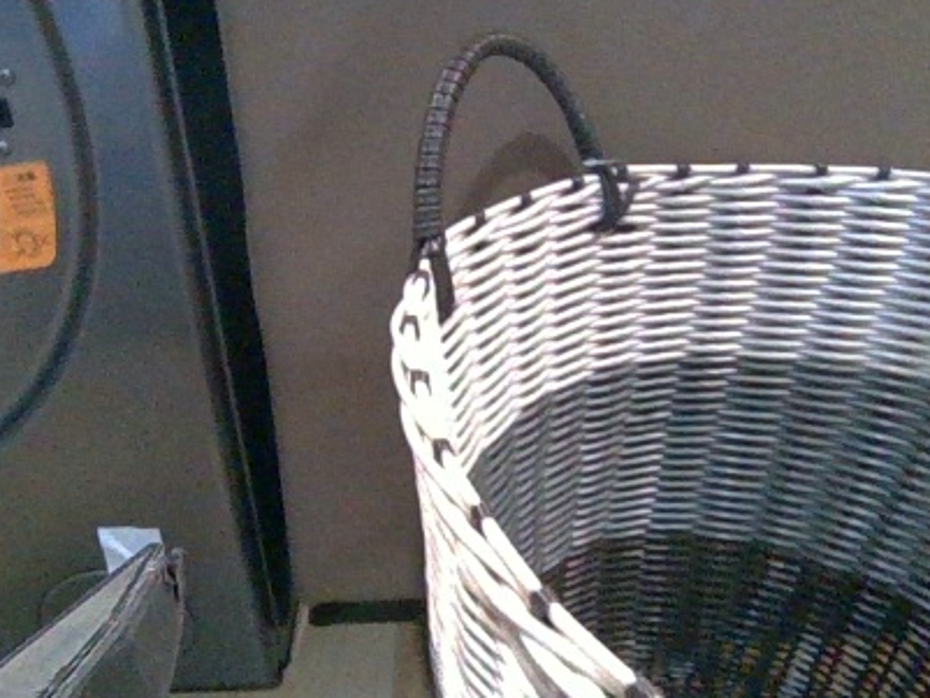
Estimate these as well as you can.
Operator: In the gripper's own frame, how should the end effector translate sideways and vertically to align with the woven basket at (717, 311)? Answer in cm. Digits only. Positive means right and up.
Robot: [10.8, -12.6]
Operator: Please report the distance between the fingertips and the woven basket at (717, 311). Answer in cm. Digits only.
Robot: 34.4
